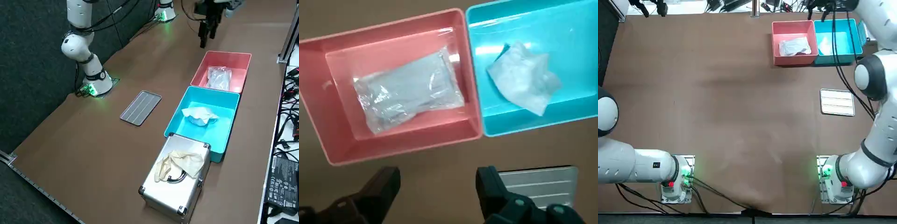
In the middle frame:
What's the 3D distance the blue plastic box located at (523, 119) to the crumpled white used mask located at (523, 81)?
8.4 cm.
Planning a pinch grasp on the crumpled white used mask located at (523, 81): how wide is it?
15.0 cm.
